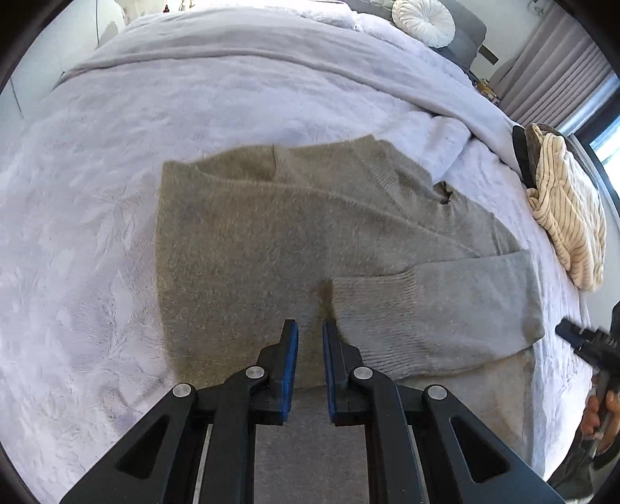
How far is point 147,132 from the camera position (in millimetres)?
192

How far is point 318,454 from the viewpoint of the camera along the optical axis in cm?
12.2

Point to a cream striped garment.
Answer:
(570,216)

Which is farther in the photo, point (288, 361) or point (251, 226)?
point (251, 226)

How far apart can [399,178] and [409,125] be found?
0.170 meters

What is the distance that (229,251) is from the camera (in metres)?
0.143

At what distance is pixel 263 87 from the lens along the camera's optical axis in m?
0.266

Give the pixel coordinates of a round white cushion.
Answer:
[422, 17]

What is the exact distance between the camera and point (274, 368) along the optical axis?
0.261 feet

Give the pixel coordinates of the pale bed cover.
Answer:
[97, 232]

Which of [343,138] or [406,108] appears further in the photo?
[406,108]

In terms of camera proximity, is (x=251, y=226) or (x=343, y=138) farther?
(x=343, y=138)

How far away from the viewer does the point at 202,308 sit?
12.8 centimetres

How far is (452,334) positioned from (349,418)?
0.550 ft

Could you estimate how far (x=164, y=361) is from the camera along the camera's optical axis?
0.406ft

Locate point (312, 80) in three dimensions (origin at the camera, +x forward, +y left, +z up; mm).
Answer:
(314, -3, 304)

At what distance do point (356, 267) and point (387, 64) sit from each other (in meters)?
0.520

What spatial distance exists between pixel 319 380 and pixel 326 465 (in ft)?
0.218

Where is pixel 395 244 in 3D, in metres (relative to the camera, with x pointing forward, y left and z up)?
(0.190, -0.070, 0.015)

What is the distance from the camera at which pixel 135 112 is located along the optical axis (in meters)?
0.201

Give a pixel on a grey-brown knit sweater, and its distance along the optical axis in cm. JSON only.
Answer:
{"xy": [271, 240], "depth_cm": 15.4}
